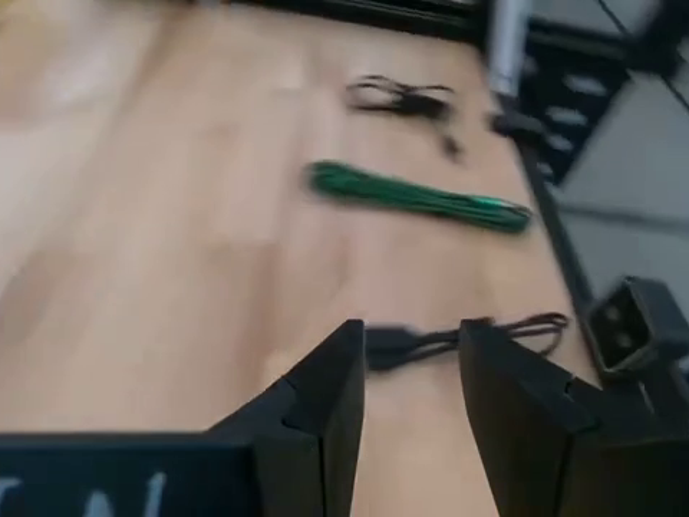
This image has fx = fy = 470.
Pixel <361, 95> sits 44.0 centimeters from the camera.
As the crow flies, pixel <160, 191> to pixel <312, 365> is 27.7 centimeters.
When pixel <55, 72> and pixel <362, 477> are compared by distance to the camera, the closer is pixel <362, 477>.
Pixel <422, 25> has a depth from the camera of 54.6 centimeters.
Of the pair pixel <312, 365> and pixel <160, 191>, the one farther out is pixel <160, 191>.
